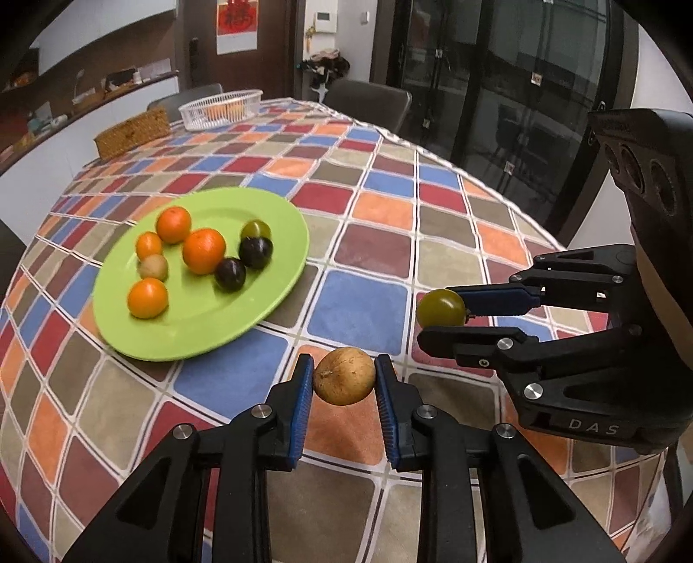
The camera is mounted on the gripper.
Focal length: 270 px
Straight-line distance, the surface at (358, 268) to the surface at (364, 208): 10.1 cm.
Out of the surface at (343, 253) and the surface at (522, 281), the one further from the camera is the surface at (343, 253).
In the depth comparison of the surface at (364, 208) and the surface at (358, 268), the closer one is the surface at (358, 268).
In terms of distance to the camera, between the surface at (359, 192) and the surface at (205, 254) the larger belongs to the surface at (359, 192).
The surface at (380, 199) lies at roughly 31.7 cm from the camera.
The vector from the surface at (380, 199) to the surface at (343, 253) has a length of 11.9 cm.
